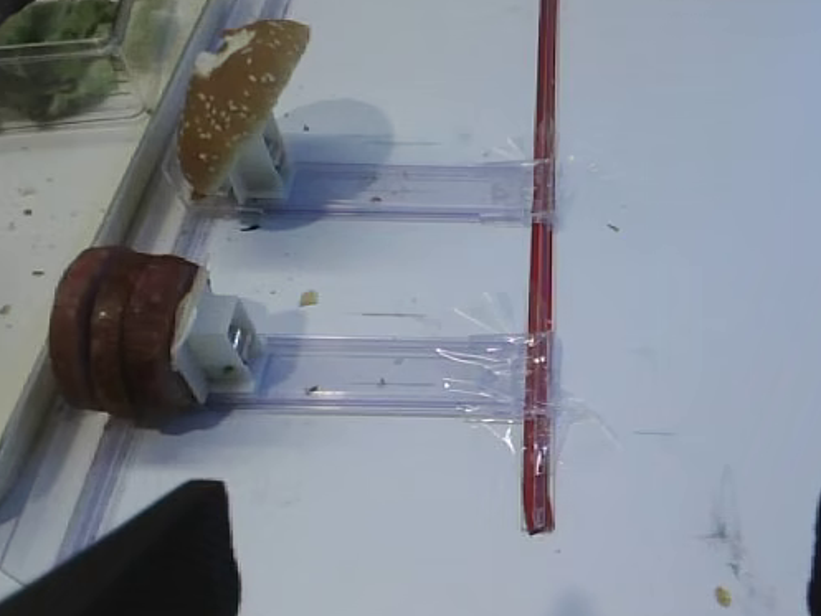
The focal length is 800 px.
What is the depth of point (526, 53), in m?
0.47
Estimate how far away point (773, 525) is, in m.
0.30
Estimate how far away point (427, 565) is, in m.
0.29
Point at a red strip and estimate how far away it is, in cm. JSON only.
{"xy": [541, 288], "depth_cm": 36.6}
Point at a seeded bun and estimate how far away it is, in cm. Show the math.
Position in the image: (240, 81)
Edge pixels: (185, 179), (269, 20)
Span in pixels = sqrt((269 - 185)^2 + (179 - 20)^2) = 180 px
True span: about 7.6 cm
Depth = focal length * true span / span in pixels = 800 * 7.6 / 180 = 33.8 cm
